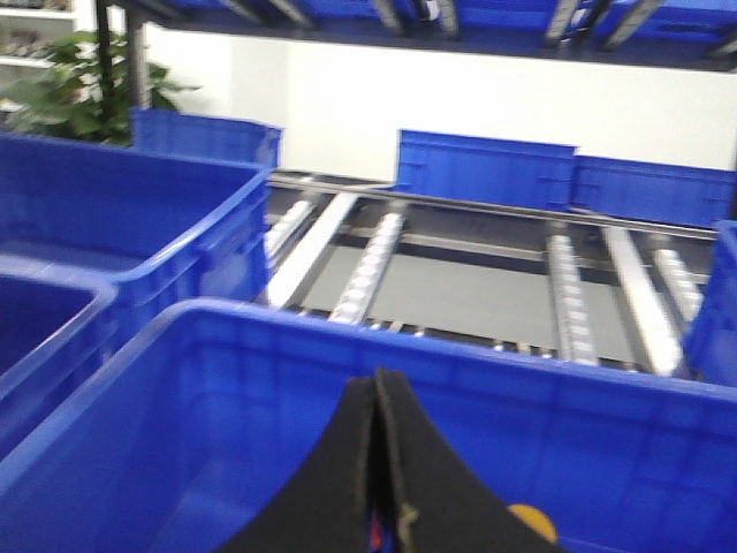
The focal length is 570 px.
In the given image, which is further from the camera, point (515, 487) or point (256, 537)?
point (515, 487)

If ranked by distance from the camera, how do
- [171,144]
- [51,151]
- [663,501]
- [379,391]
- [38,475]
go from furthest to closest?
[171,144] > [51,151] > [663,501] > [38,475] > [379,391]

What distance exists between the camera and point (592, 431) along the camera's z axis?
0.40 meters

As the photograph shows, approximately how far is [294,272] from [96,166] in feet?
1.00

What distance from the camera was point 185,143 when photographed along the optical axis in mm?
1881

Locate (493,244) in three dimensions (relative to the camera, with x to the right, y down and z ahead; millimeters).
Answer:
(243, -35, 1072)

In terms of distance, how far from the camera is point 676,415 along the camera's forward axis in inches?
14.84

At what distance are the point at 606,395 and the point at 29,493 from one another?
13.58 inches

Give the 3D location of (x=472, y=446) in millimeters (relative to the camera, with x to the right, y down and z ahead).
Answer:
(81, 137, 425)

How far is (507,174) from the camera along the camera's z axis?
1.39 m

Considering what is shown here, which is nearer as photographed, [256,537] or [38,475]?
[256,537]

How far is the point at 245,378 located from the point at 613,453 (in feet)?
0.90

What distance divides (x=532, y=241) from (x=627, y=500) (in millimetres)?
684

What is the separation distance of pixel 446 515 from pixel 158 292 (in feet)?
1.56

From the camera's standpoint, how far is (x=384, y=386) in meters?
0.11

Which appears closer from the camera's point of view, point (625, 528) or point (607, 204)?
point (625, 528)

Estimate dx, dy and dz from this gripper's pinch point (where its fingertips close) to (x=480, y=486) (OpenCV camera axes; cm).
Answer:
(1.2, -0.3, -4.2)

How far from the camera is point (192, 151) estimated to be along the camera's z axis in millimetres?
1885

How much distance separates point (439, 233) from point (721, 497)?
0.73 meters

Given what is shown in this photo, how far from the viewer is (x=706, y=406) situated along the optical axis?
0.37 metres

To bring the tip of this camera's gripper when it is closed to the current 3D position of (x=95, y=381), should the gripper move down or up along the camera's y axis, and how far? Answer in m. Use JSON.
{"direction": "down", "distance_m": 0.040}

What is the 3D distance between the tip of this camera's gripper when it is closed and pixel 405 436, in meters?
0.03

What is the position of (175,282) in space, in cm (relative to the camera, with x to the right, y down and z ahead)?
(-17.6, 1.8, 52.8)

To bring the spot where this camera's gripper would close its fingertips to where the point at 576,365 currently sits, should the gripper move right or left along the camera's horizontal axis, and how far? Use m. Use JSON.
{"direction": "right", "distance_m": 0.140}

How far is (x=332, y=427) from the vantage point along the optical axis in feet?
0.30

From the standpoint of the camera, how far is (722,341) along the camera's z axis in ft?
1.94

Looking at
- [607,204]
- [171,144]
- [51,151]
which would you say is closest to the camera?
[51,151]
